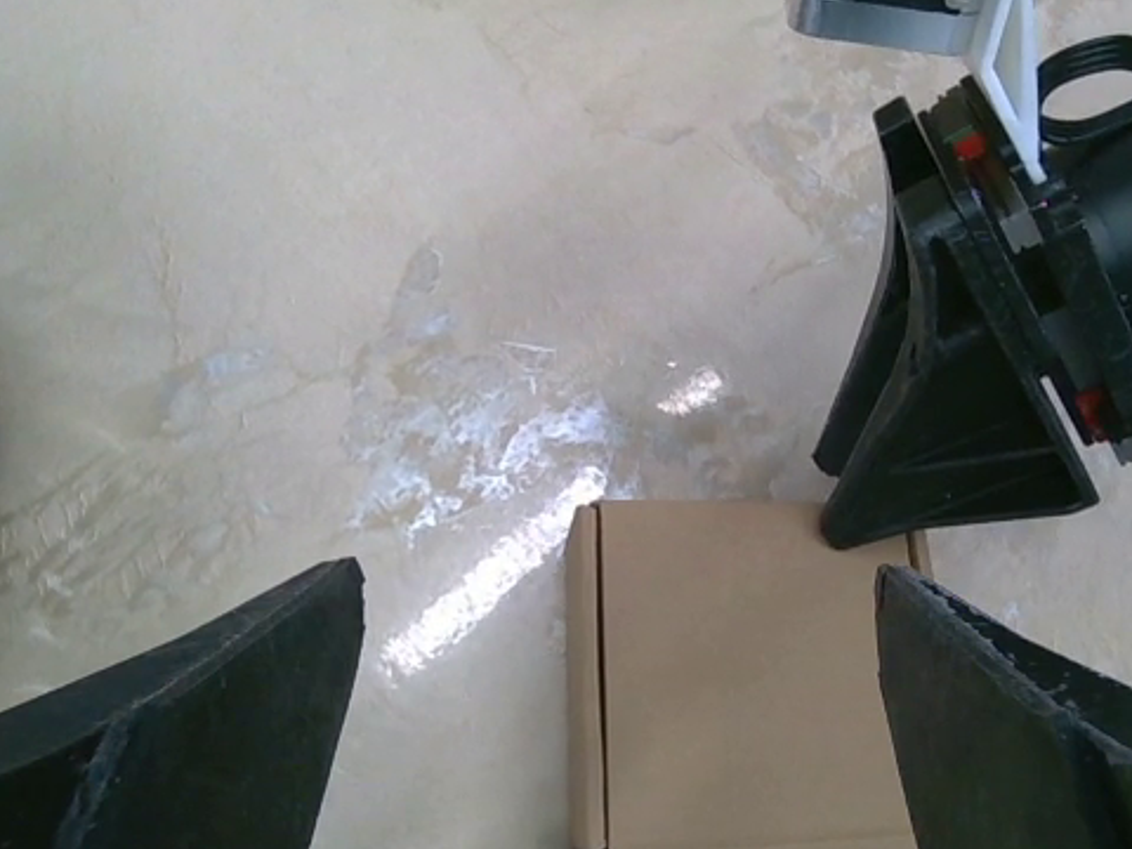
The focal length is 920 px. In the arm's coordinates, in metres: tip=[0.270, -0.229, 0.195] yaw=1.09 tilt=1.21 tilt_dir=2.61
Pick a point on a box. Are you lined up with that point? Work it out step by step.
Box: at (741, 838)
Spot straight below the gripper: (550, 692)
Error right in the image ≈ 0.051 m
Error up in the image ≈ -0.044 m
Image right, in the arm's axes = (cos(yaw), sin(yaw)) = (cos(1.09), sin(1.09)) = (0.462, 0.887)
Image up, in the arm's axes = (-sin(yaw), cos(yaw)) = (-0.887, 0.462)
Move = error right × image right + error up × image up = 0.051 × (0.462, 0.887) + (-0.044) × (-0.887, 0.462) = (0.063, 0.025) m
New position = tip + move = (0.270, -0.229) + (0.063, 0.025) = (0.333, -0.204) m
Distance to move = √(0.063² + 0.025²) = 0.068 m
Lined up (within 0.02 m)? 0.068 ≥ 0.02, so no
